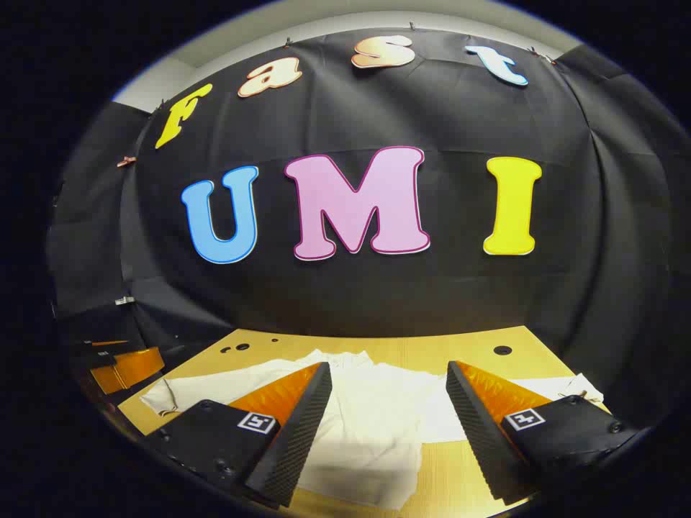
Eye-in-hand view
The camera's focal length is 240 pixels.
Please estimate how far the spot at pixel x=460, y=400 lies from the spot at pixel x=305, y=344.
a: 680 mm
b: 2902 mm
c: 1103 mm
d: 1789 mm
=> a
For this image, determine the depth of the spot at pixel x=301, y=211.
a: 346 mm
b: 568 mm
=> b
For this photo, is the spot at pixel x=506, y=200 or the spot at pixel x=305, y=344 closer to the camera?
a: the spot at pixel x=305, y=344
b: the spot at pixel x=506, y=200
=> b
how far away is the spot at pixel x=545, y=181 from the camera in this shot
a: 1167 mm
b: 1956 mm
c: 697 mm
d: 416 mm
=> d
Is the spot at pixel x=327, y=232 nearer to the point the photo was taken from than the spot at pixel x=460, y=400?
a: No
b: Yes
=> a
